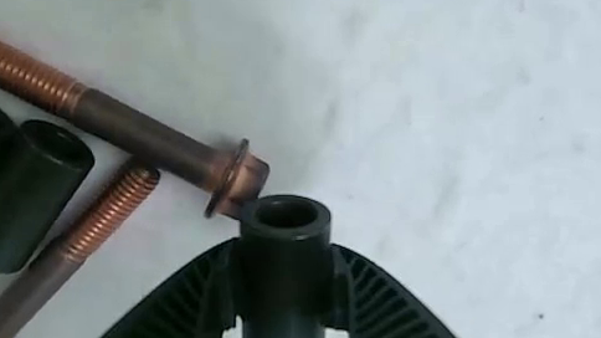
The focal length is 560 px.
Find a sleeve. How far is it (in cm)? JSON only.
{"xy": [287, 311], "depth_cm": 11.8}
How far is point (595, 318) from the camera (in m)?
0.158
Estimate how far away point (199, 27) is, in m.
0.129
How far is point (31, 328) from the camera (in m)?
0.153
